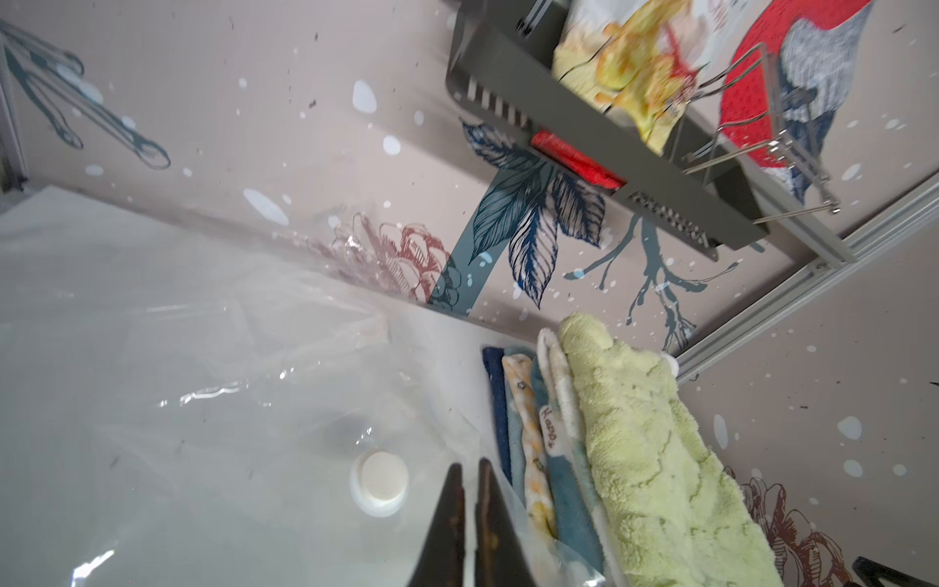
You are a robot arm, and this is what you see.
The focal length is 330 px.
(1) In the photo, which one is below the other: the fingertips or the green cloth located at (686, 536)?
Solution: the green cloth located at (686, 536)
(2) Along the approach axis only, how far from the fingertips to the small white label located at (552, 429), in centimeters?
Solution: 22.0
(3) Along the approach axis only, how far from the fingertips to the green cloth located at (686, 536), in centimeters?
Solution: 11.4
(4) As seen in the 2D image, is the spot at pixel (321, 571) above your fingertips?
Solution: no
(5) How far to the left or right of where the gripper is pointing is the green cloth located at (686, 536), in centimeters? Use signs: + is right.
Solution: 20.5
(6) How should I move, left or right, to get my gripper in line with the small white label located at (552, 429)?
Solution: right
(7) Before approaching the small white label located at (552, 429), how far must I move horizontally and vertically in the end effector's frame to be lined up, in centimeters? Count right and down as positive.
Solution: (10.3, 23.5)
